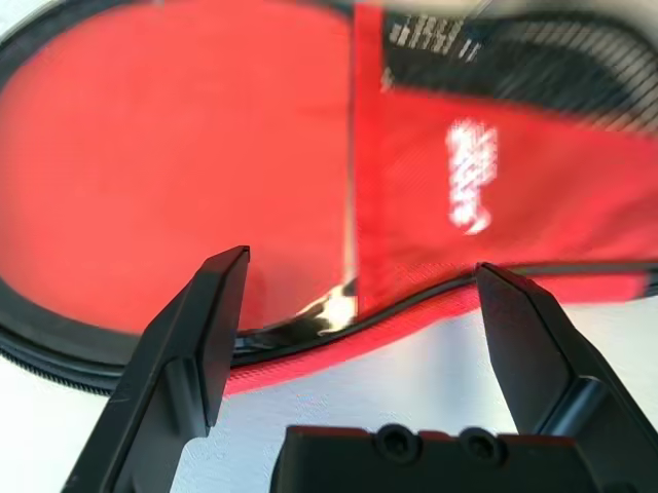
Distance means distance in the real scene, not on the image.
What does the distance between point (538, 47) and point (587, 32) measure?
0.025 metres

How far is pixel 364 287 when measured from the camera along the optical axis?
0.523 ft

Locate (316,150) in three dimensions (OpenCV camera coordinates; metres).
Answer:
(-0.006, -0.043, 0.178)

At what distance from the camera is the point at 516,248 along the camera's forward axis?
163mm

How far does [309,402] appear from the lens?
15.4 centimetres

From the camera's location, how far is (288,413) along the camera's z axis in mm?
153

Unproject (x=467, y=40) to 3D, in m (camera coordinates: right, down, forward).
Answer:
(0.067, -0.101, 0.194)

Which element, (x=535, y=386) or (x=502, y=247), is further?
(x=502, y=247)

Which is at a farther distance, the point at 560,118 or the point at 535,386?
the point at 560,118

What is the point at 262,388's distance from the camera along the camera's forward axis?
15.4cm

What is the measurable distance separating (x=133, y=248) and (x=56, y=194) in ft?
0.145

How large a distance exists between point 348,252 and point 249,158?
6.0 cm

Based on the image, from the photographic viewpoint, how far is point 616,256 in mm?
160

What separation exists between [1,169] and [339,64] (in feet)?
0.514

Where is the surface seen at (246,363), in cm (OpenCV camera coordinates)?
(-3.1, 4.3, 15.1)

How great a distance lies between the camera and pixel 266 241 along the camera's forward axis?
16.6 centimetres

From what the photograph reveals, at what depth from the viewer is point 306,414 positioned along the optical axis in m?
0.153

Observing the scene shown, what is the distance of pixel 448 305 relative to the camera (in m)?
0.156

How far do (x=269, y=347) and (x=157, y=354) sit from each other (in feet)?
0.255

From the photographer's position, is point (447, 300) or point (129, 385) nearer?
point (129, 385)
